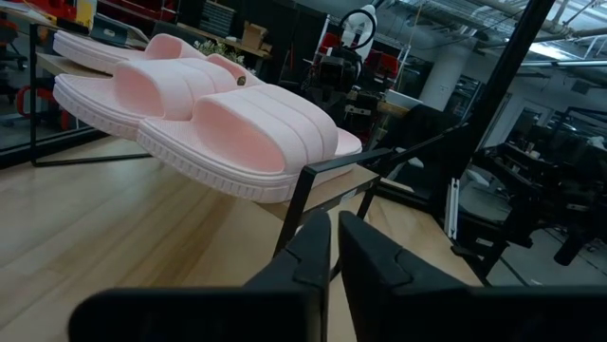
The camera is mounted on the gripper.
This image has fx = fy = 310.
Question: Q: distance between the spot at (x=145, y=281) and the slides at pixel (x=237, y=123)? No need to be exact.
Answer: about 21 centimetres

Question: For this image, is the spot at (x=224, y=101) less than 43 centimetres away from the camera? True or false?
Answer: true

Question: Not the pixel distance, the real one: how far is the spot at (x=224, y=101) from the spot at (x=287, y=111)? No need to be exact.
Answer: about 5 centimetres

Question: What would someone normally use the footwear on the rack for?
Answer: They are slip-on sandals, normally worn for casual walking, around the house or by a pool.

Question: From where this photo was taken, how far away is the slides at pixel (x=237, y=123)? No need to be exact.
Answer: about 20 centimetres

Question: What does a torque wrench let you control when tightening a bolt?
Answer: How much twisting force is applied

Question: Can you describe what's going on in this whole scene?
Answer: Pale pink slip-on sandals sit on a low rack with a black frame, above a light wood-look surface, with the dark fingers of a gripper at the bottom of the view. Behind them is a cluttered indoor workspace with machinery, dark equipment and exposed pipes on the ceiling.

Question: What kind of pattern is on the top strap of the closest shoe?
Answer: The strap has raised, parallel bands running across it, with grooves between them.

